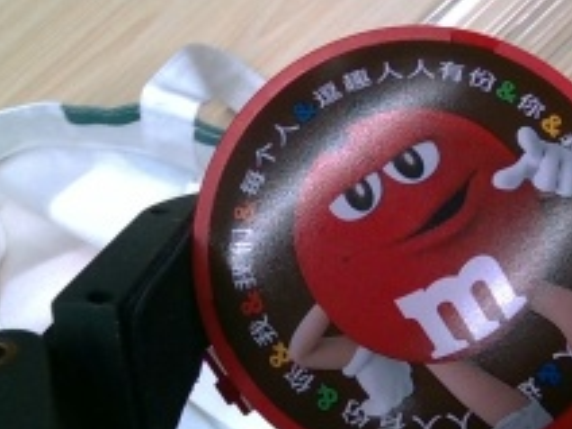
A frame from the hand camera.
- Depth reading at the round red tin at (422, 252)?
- It's 8.3 cm away.
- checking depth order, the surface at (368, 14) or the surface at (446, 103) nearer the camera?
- The surface at (446, 103) is closest.
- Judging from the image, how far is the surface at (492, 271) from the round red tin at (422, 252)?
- I'd say 1.1 cm.
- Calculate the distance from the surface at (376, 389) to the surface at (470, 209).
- I get 3.0 cm.
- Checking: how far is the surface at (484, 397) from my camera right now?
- Approximately 8.0 cm.
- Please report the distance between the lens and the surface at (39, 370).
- Close to 6.9 cm.
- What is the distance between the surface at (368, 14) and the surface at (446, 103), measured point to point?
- Looks like 25.4 cm.
